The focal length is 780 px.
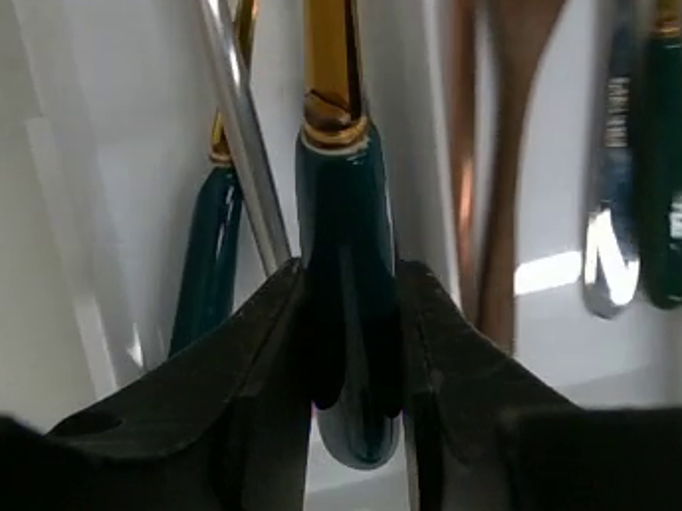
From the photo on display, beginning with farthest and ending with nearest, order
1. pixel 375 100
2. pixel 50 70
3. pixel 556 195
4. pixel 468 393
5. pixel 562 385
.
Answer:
pixel 562 385 > pixel 556 195 > pixel 375 100 > pixel 50 70 > pixel 468 393

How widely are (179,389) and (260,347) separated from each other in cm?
1.7

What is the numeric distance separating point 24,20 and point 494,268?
0.428 feet

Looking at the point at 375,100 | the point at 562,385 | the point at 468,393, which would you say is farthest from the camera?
the point at 562,385

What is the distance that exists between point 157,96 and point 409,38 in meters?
0.06

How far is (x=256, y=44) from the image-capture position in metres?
0.18

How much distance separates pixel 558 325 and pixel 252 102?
4.46 inches

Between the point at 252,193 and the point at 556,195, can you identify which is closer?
the point at 252,193

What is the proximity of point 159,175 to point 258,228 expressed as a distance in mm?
28

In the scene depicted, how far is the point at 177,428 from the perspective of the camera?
0.07m

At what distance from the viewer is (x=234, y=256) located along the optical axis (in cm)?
19.3

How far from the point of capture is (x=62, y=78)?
0.17 m

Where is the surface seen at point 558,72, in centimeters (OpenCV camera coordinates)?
(5.7, -4.8, 19.8)

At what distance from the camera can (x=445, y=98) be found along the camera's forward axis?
0.19 metres

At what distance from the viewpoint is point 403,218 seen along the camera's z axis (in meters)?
0.20

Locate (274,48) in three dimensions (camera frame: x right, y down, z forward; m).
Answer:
(-0.015, -0.049, 0.179)

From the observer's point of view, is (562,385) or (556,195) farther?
(562,385)

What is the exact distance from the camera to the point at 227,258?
0.19 meters

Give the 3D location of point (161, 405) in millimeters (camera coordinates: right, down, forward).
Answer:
(-18, 15, 83)

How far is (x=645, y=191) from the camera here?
8.16 inches

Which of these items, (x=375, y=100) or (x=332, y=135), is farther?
(x=375, y=100)

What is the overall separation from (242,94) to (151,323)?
2.65 inches

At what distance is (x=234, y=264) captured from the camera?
194mm
